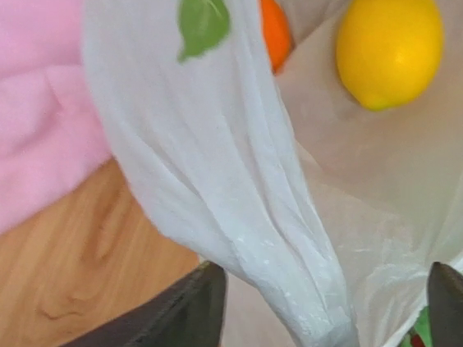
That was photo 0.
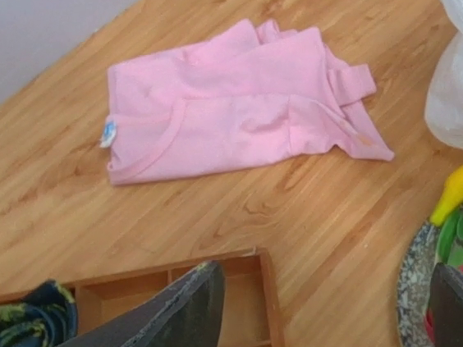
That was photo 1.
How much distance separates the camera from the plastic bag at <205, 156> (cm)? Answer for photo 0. 13.6 cm
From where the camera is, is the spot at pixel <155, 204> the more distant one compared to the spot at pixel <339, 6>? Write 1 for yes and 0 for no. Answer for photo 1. 0
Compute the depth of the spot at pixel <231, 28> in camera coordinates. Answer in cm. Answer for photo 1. 66.7 cm
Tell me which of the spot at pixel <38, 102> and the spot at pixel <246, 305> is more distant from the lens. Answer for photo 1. the spot at pixel <38, 102>
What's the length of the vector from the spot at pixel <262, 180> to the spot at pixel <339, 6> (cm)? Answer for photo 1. 26.7 cm
